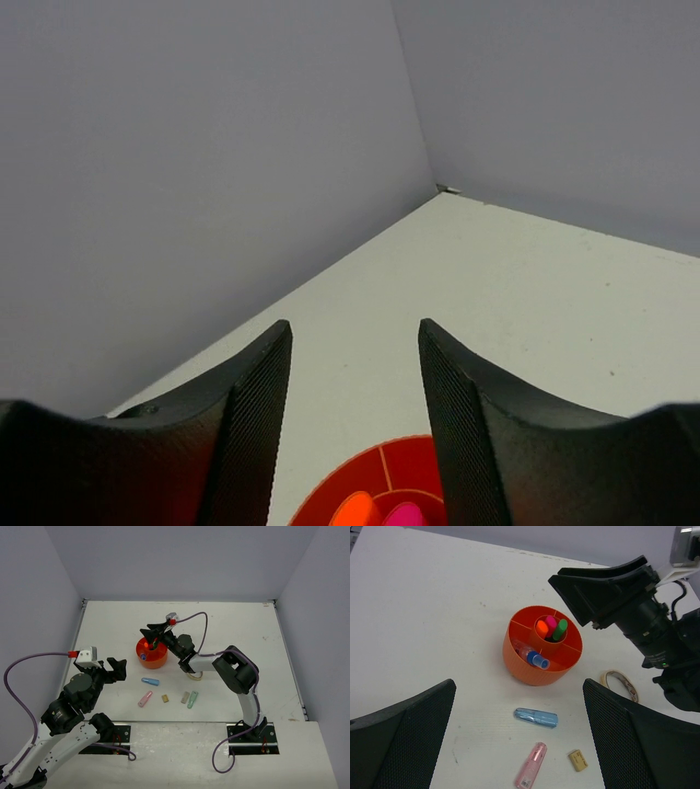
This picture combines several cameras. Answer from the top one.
Compute the depth of the spot at pixel 578,39 in camera coordinates. (Unit: metres) Leave out the unit.

0.414

Give me the difference in range between the spot at pixel 161,356 and the organiser located at 361,482, the first being farther. (Unit: metres) Leave out the unit.

0.334

Quick sanity check: the spot at pixel 610,40 more than 0.3 meters out from the camera?

yes

